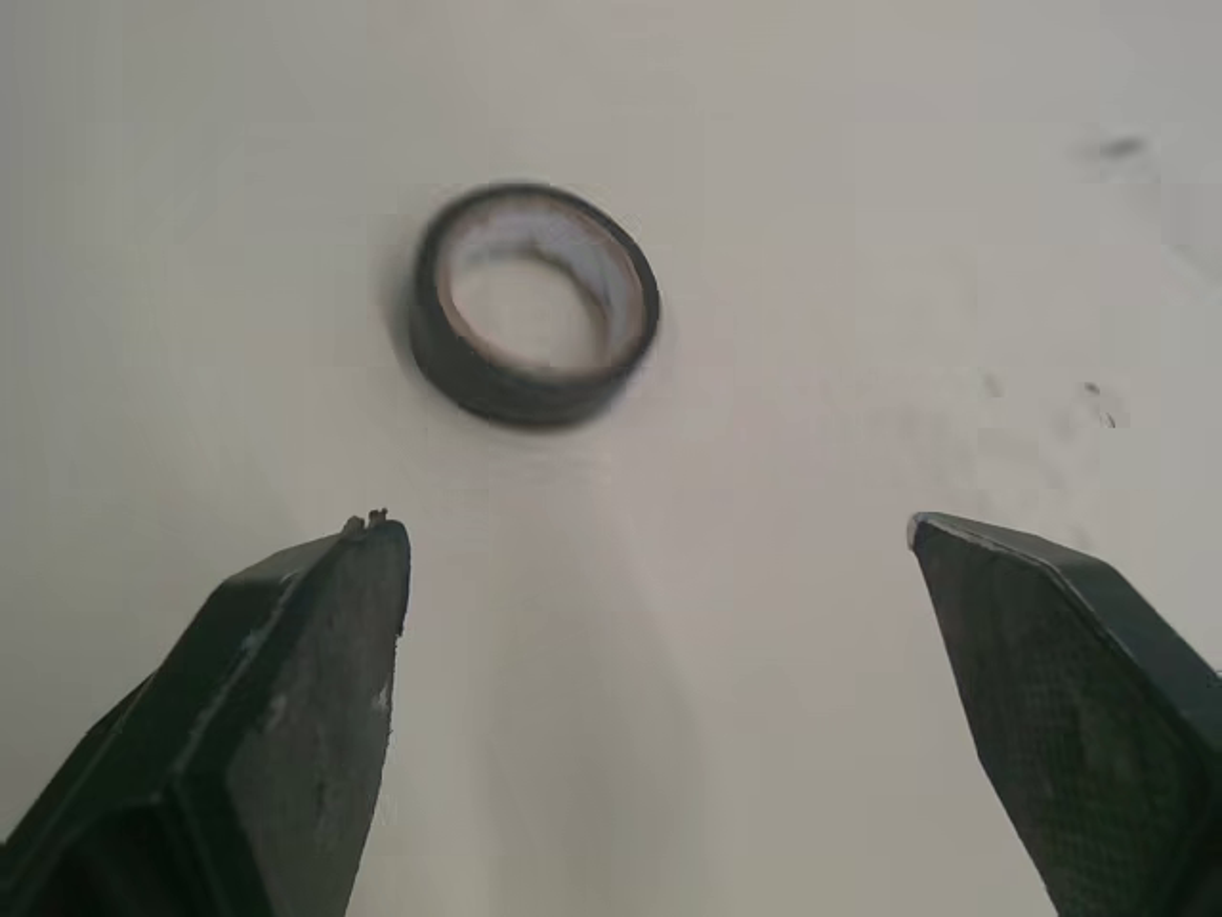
> Does the tape roll surpass 0.1 metres in width?
Nope
